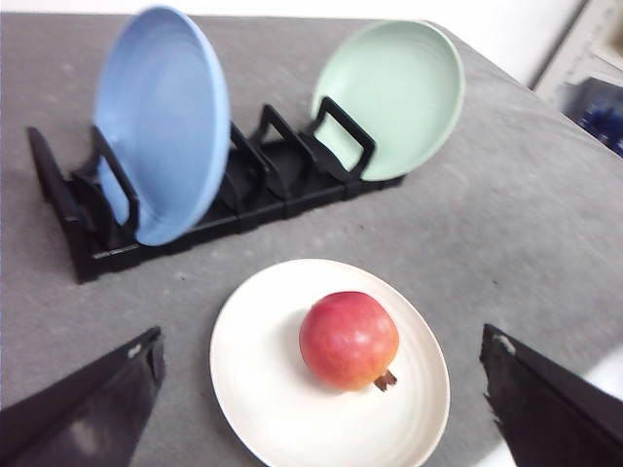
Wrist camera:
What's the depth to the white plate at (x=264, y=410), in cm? 35.0 centimeters.
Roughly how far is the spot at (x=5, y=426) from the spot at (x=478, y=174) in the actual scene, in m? 0.678 meters.
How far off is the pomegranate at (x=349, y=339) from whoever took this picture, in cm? 33.9 centimeters.
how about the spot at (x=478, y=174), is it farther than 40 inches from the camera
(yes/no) No.
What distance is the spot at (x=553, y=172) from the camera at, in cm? 74.0 centimeters.
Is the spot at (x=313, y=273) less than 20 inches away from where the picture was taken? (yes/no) Yes.
